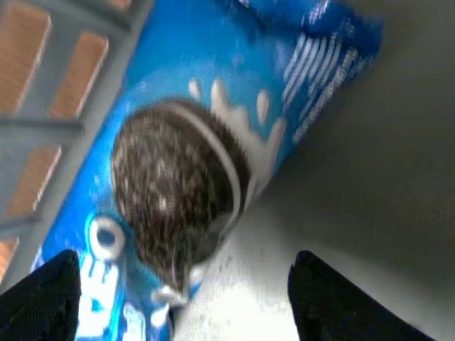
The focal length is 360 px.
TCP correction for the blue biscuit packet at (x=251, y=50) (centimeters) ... right 1.9, then up 5.3
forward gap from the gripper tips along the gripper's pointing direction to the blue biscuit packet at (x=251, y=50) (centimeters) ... 2.4
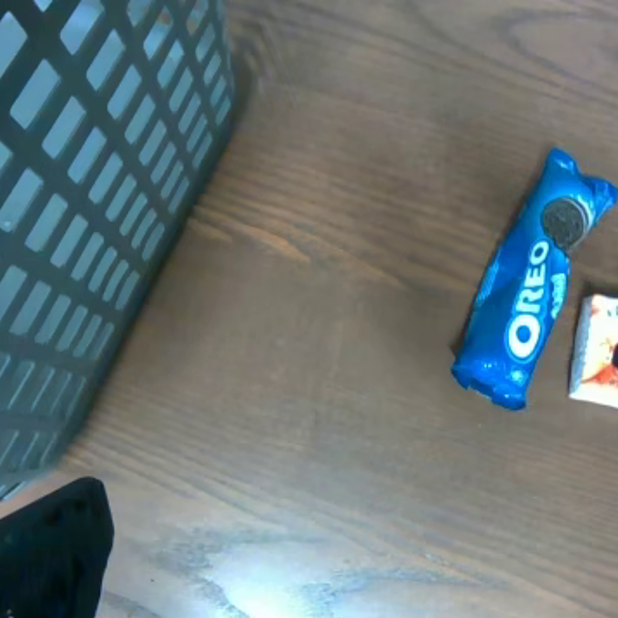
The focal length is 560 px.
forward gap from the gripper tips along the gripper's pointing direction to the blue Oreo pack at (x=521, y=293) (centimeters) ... 28.2
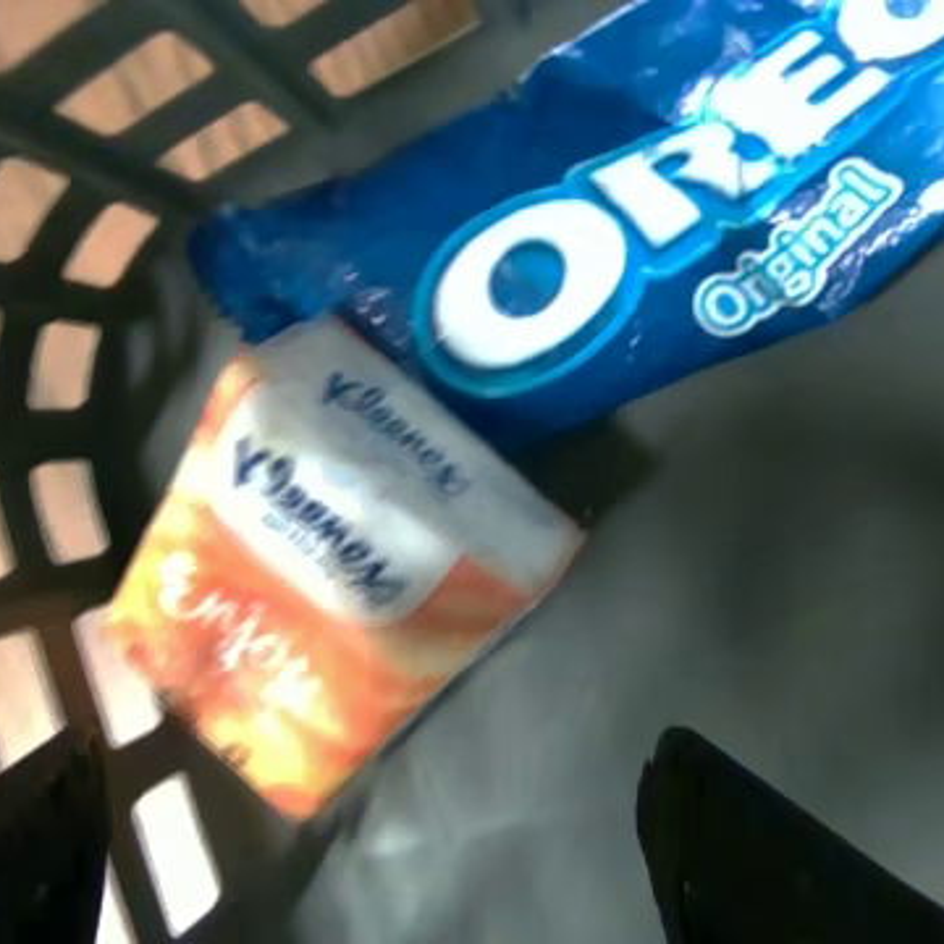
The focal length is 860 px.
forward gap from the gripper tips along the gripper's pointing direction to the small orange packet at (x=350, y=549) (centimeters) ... 2.8
